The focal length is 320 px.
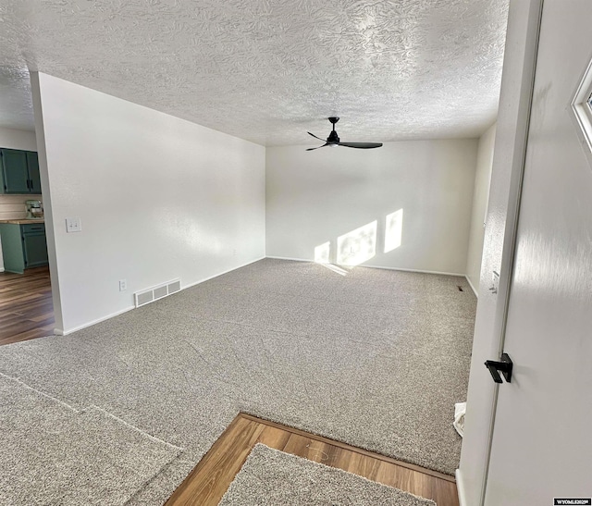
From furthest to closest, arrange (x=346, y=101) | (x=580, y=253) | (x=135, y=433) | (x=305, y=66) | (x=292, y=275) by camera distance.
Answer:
(x=292, y=275)
(x=346, y=101)
(x=305, y=66)
(x=135, y=433)
(x=580, y=253)

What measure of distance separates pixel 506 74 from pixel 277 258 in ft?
19.3

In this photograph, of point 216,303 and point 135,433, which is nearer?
point 135,433

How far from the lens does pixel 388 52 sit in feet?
7.32

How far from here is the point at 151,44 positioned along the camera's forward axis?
2.16m

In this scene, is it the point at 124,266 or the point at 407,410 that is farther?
the point at 124,266

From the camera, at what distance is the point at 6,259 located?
550 cm

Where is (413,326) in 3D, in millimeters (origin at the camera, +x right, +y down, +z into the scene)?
(1262, 788, 3432)

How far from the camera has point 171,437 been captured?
5.91ft

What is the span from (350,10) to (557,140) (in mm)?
1493

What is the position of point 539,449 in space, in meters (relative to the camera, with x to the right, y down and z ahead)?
(0.54, 0.44, 0.71)

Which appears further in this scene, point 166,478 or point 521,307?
point 166,478

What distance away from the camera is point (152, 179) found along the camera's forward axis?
12.9ft

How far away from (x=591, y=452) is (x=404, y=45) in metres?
2.38

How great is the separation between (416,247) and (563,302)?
556 cm

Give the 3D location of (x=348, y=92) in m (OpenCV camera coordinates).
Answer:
(0.50, -1.55, 3.07)

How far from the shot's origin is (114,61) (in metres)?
2.45

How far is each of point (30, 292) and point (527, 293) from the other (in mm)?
5598

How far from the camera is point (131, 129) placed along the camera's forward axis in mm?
3611

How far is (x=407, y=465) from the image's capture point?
1641mm

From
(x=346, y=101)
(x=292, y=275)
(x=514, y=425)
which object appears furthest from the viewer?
(x=292, y=275)

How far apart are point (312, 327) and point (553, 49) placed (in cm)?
293

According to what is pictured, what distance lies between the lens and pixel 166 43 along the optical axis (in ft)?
7.02
